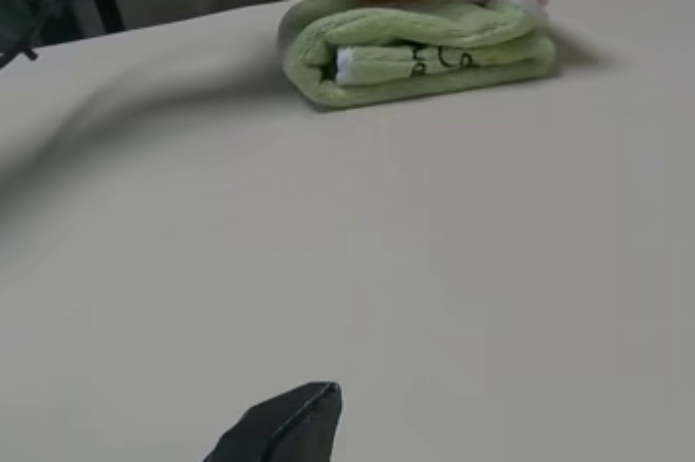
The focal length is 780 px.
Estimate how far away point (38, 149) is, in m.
0.47
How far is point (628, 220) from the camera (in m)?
0.37
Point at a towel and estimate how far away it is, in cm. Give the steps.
Position in the image: (356, 50)
Edge pixels: (285, 52), (552, 46)
Size in the image = √((552 − 285)² + (52 − 46)²) = 267 px
Physical size ≈ 17.0 cm
Distance from the camera = focal length × physical size ÷ size in the image = 780 × 17.0 ÷ 267 = 49.7 cm
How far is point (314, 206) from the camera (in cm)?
39.5
